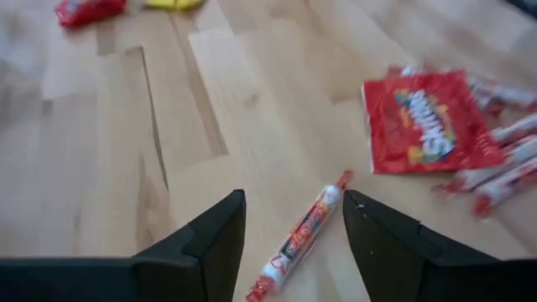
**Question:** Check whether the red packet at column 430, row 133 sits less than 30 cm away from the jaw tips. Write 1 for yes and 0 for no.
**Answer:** 1

